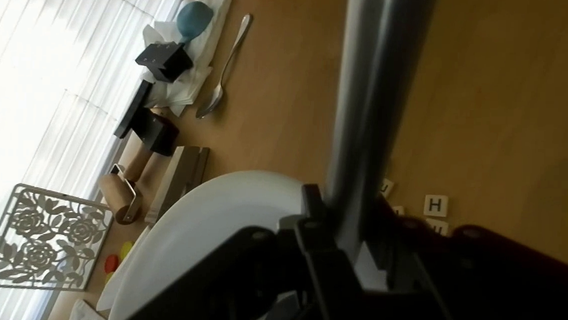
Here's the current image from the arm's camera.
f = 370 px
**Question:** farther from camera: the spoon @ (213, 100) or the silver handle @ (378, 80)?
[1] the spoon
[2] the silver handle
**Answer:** [1]

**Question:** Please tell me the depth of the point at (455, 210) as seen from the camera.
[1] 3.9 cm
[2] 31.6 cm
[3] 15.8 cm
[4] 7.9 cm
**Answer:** [2]

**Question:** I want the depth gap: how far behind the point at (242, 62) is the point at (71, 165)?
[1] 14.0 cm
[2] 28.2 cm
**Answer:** [1]

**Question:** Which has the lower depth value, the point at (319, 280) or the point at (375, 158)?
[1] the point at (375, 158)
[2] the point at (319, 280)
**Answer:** [2]

